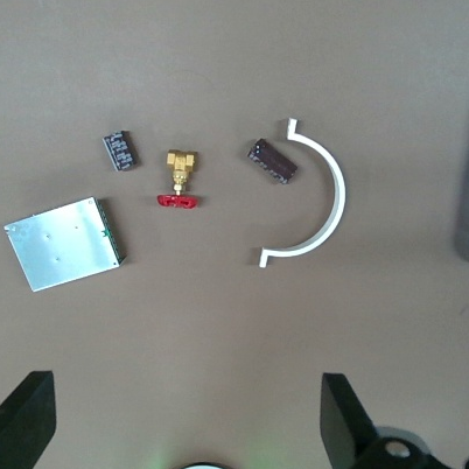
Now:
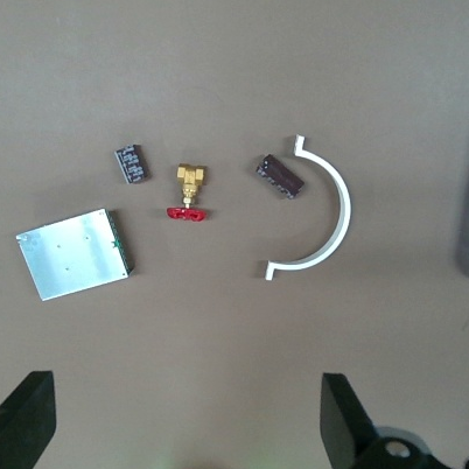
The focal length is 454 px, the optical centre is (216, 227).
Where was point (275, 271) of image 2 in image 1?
[269, 258]
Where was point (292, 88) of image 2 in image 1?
[283, 69]
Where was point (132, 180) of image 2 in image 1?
[121, 167]
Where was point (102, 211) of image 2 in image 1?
[91, 200]
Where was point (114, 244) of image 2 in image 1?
[105, 233]
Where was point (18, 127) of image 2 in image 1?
[3, 115]
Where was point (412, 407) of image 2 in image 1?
[410, 393]
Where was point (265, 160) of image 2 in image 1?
[257, 144]
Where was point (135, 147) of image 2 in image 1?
[124, 133]
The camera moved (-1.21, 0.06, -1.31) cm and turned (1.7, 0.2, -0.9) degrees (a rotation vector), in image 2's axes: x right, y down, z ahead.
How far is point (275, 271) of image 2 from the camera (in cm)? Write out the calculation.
Same point in image 1: (269, 258)
Lens distortion: small
With the camera's turn undone = (269, 258) rotated by (-1.7, -0.2, 0.9) degrees = (267, 272)
Disparity in x = 267 - 275 = -8 px, too small to triangulate
Depth by eye ≈ 64.3 cm
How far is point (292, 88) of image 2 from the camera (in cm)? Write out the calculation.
Same point in image 1: (283, 69)
Lens distortion: small
With the camera's turn undone = (283, 69) rotated by (-1.7, -0.2, 0.9) degrees = (283, 85)
Disparity in x = 283 - 292 = -9 px, too small to triangulate
Depth by eye ≈ 59.0 cm
